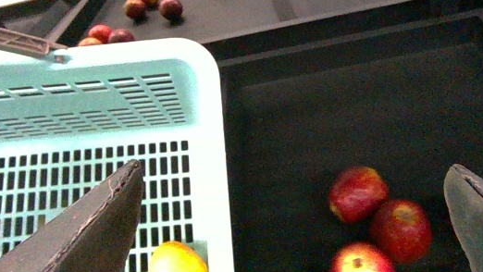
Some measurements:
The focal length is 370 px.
the basket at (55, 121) depth from viewpoint = 16.2 in.
the basket left-right relation to gripper = Left.
